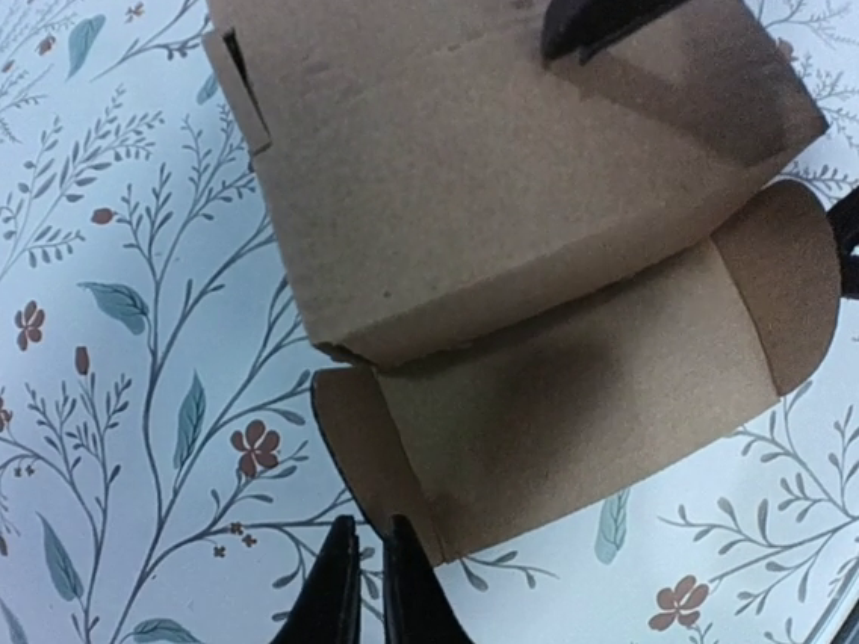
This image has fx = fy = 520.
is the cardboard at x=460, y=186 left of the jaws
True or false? False.
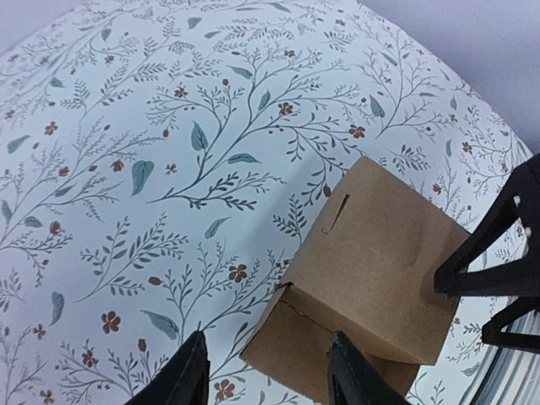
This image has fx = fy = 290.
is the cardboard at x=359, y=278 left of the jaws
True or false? False.
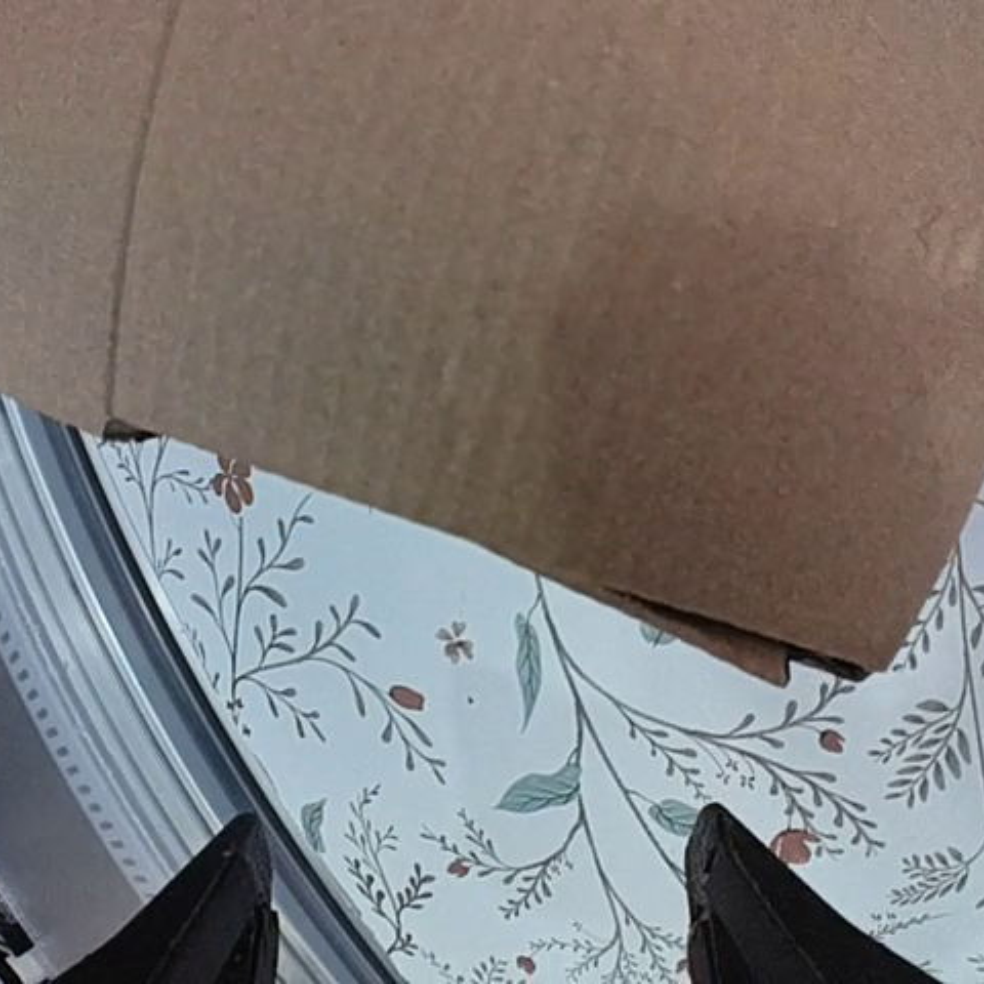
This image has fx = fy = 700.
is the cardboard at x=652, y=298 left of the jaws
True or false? False.
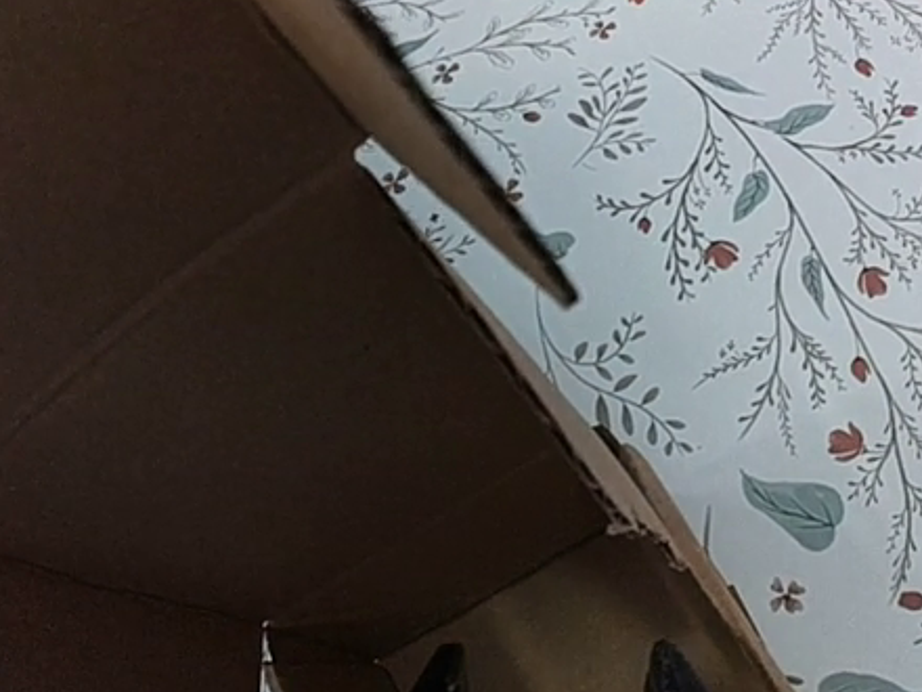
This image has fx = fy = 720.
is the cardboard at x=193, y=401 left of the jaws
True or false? True.
